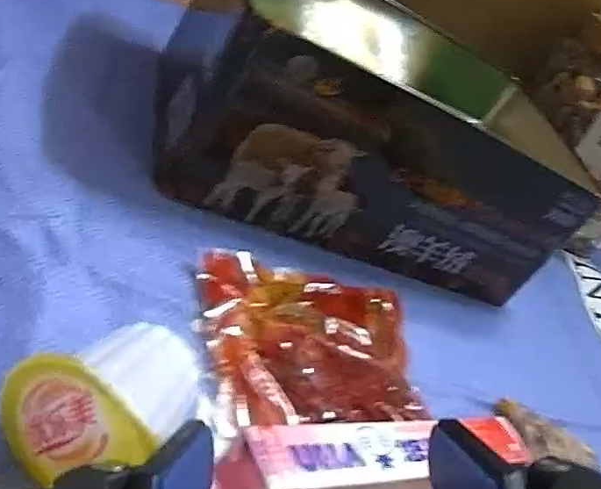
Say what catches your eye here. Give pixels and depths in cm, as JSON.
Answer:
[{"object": "pink candy box", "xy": [350, 461], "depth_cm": 17.7}, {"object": "red snack pouch", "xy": [306, 347], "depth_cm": 22.4}, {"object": "yellow-lidded cup", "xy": [87, 413], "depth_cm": 13.6}]

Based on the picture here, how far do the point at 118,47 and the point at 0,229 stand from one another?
139 mm

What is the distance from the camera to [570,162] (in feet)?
1.050

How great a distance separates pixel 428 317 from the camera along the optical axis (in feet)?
0.939

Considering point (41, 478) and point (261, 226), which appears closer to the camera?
point (41, 478)

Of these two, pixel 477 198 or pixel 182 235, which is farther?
pixel 477 198

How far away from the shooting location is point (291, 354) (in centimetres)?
21.9

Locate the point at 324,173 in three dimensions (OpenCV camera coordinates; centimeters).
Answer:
(0.9, -2.8, 25.3)

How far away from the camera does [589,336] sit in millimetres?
356

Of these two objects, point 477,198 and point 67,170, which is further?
point 477,198

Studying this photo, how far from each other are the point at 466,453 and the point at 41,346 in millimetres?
120

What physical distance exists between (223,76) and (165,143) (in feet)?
0.150

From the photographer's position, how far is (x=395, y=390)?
0.234m

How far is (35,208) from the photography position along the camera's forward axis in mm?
207

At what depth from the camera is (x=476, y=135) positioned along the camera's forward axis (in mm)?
252

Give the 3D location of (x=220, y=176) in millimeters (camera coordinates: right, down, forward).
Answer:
(-30, -26, 247)

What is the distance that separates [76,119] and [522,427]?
0.726ft

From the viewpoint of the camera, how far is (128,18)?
320 millimetres
